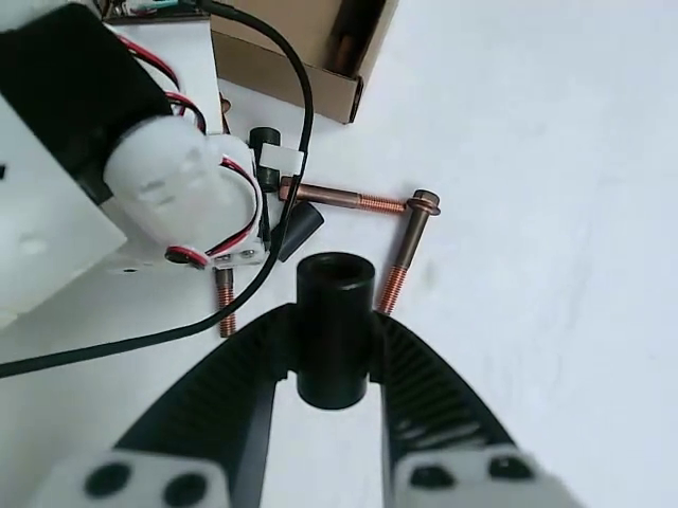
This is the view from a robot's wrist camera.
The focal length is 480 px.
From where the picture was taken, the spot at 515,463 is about 3.1 inches away.
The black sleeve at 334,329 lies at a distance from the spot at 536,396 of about 7.8 inches.
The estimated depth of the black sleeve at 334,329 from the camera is 4.7 inches.
